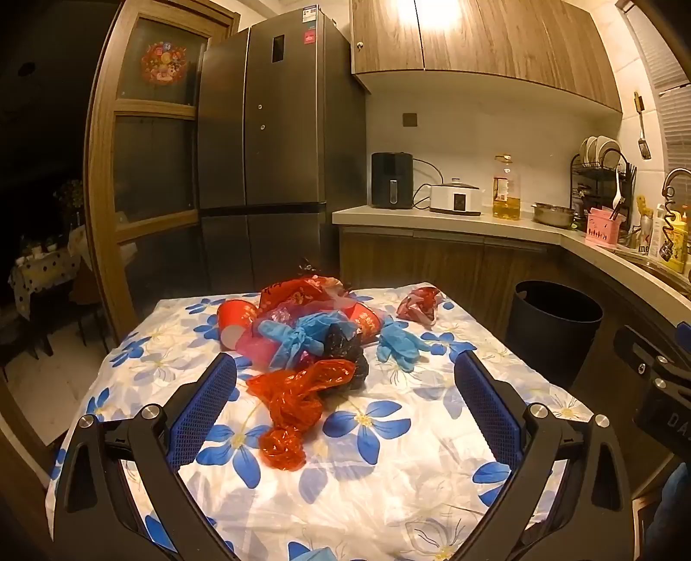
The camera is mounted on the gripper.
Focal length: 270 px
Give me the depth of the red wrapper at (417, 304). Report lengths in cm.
Approximately 52 centimetres.
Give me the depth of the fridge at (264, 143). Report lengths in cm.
Approximately 98 centimetres.
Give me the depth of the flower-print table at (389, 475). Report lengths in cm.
Approximately 22 centimetres.
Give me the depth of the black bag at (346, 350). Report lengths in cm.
Approximately 30 centimetres.
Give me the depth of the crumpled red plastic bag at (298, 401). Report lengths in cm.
Approximately 24 centimetres.
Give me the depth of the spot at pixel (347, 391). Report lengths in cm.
Approximately 33 centimetres.
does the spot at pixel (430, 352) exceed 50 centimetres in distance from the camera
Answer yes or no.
No
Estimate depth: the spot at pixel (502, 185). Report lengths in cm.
Roughly 111 centimetres from the viewpoint.
